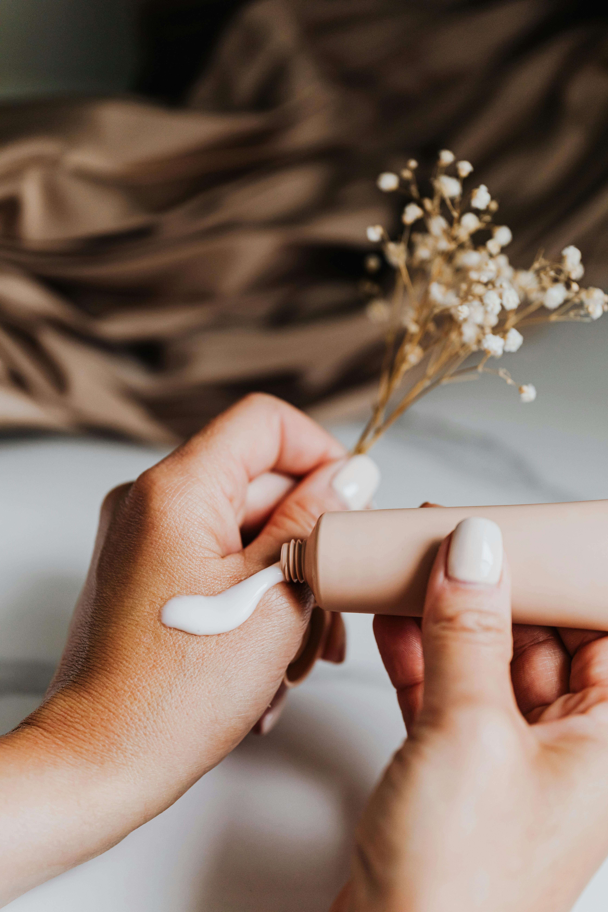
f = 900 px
Query: Could you tell me the width of the dollop of white lotion? Tell me briefly.
Result: The width across the dollop of white lotion works out to 0.009 m.
Query: What would the dollop of white lotion measure tip to tip? Tell me briefly.
Result: The maximum extent of the dollop of white lotion is roughly 0.032 m.
